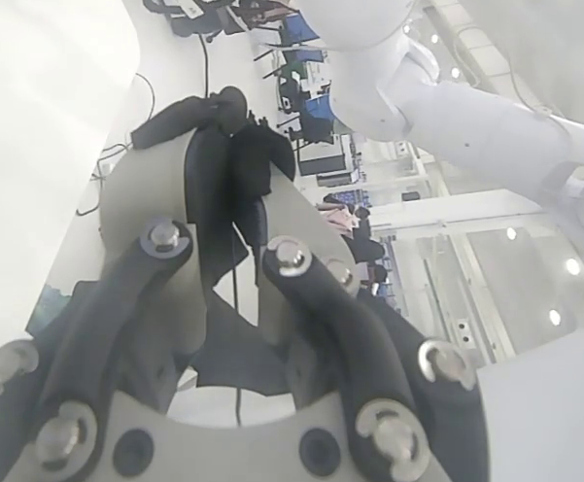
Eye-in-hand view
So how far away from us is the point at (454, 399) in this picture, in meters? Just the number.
0.08
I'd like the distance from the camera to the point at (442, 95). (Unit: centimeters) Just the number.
47
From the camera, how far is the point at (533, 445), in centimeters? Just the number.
31
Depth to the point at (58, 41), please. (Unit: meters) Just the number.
0.40
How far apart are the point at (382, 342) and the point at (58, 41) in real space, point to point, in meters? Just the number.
0.47
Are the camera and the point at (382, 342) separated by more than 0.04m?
yes
